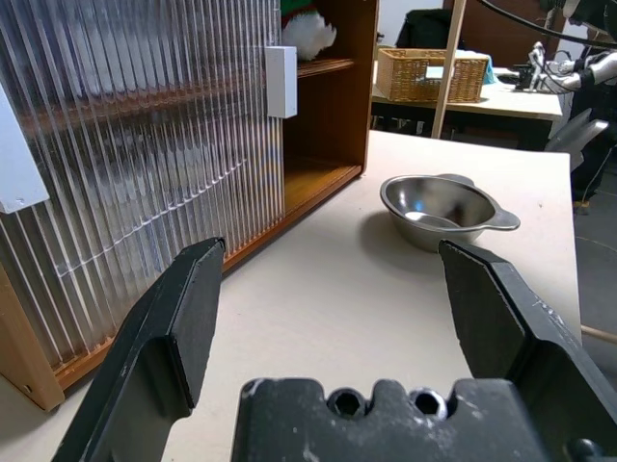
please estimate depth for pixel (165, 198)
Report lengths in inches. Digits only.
10.8
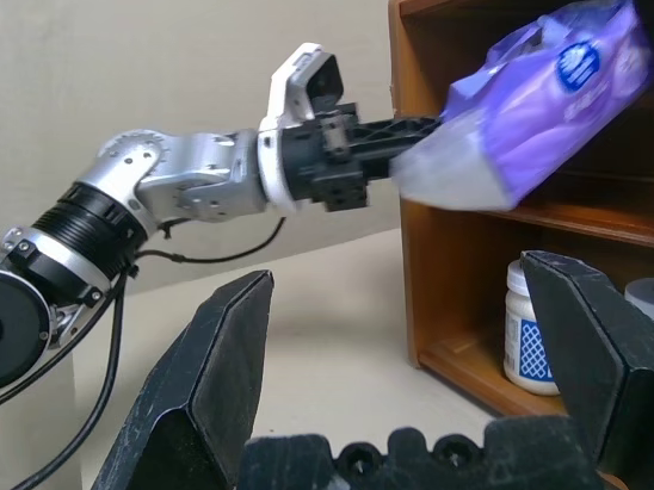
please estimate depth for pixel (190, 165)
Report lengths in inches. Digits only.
11.7
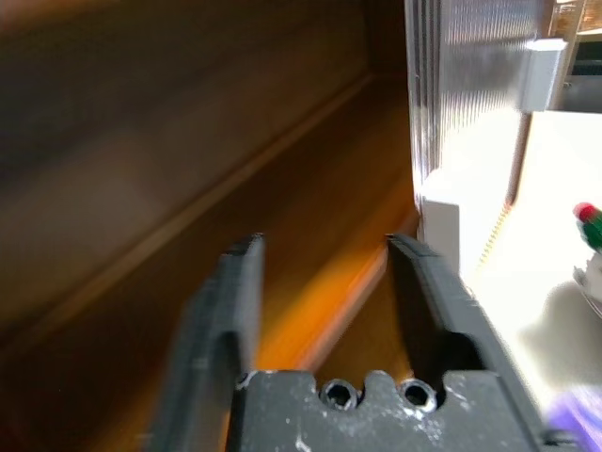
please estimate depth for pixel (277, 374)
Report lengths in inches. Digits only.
2.5
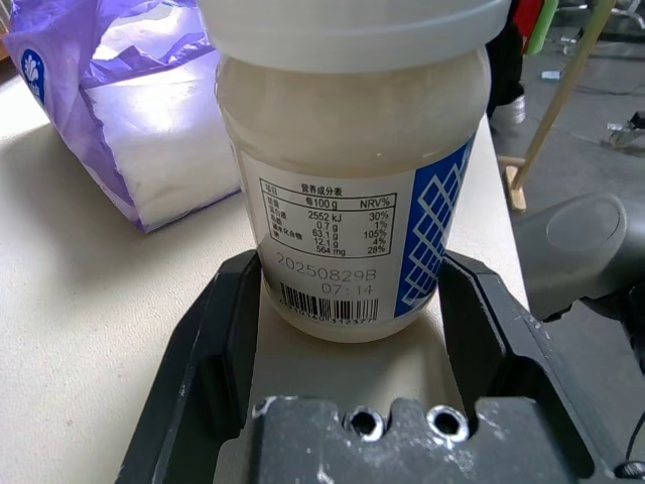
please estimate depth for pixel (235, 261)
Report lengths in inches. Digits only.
3.9
